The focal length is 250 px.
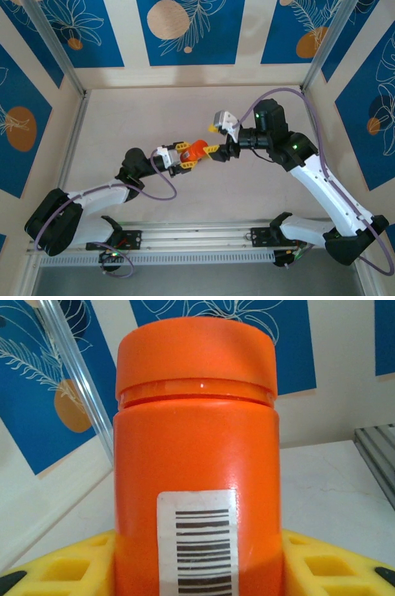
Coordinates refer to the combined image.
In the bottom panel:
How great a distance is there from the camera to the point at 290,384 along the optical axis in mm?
634

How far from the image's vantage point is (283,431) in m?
0.690

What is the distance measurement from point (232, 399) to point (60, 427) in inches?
29.59

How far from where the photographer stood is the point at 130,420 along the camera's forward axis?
0.062 meters

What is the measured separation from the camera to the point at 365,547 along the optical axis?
335mm

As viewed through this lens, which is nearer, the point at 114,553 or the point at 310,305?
the point at 114,553

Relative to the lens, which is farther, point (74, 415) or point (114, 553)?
point (74, 415)

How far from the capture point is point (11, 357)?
0.600 m

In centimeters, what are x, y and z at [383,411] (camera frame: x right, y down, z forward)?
(44.4, -8.6, 60.5)

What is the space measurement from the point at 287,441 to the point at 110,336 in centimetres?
57.4

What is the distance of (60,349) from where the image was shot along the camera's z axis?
0.737 meters

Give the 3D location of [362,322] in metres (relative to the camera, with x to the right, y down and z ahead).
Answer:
(0.351, -0.268, 0.538)

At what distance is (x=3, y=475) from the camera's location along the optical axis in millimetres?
548

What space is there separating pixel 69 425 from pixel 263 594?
30.81 inches

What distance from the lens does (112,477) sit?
787 mm

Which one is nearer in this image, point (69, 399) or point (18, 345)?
point (18, 345)

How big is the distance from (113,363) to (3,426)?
0.334 metres

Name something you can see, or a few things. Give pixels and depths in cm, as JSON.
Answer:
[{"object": "orange bottle", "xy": [195, 454], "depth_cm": 5.8}]
